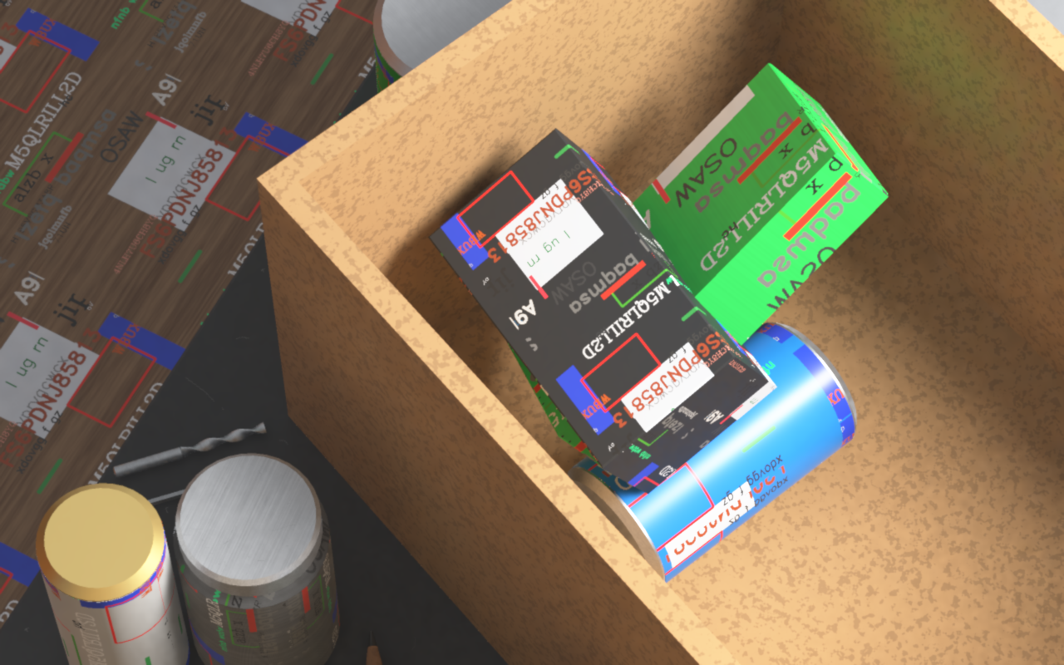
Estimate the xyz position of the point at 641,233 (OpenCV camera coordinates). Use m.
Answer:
(0.047, -0.042, 1.475)

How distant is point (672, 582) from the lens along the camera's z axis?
1560 millimetres

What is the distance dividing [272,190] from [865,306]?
346 millimetres

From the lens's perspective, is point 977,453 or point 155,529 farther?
point 977,453

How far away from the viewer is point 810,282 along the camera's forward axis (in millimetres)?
1630

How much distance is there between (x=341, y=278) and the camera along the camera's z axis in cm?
139.2

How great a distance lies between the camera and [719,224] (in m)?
1.488

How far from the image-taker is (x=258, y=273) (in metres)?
1.635

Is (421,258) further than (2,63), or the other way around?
(2,63)

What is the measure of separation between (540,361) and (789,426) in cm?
12.9

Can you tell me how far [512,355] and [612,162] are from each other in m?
0.101

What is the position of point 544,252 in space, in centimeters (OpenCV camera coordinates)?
(0.5, -3.4, 147.9)

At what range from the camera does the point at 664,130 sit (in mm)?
1625

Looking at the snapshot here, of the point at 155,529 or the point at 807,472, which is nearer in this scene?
the point at 155,529

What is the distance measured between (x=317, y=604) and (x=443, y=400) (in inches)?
5.77

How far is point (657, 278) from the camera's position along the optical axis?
1.459 m

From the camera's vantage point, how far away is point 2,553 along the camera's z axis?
2.484 metres

